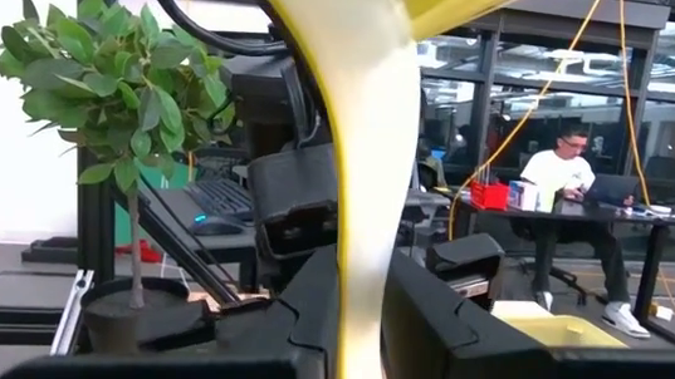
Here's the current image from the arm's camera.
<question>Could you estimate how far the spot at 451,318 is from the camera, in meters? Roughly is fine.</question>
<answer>0.07 m</answer>
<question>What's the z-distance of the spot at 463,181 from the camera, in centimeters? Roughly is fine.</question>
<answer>347 cm</answer>
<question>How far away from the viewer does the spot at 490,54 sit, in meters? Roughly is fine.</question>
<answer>3.53 m</answer>
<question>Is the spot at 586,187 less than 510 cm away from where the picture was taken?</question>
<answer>Yes</answer>
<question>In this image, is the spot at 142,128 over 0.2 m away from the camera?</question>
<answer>Yes</answer>
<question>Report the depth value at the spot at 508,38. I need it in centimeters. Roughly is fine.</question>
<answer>350 cm</answer>
